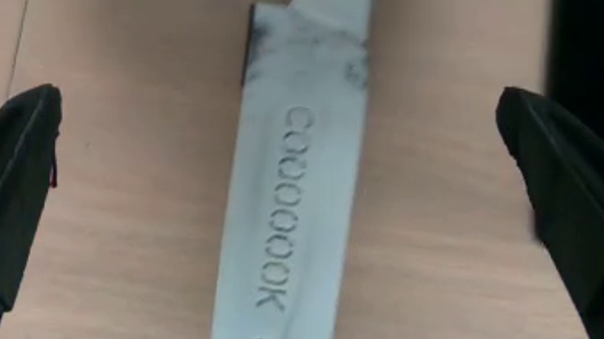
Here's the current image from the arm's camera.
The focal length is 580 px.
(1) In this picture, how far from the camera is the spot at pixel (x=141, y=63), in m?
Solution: 0.21
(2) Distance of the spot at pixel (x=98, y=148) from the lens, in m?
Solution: 0.21
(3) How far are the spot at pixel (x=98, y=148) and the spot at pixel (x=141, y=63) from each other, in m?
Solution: 0.04
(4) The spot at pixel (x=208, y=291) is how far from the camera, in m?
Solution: 0.21
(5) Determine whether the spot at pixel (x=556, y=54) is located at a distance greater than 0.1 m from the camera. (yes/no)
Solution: yes
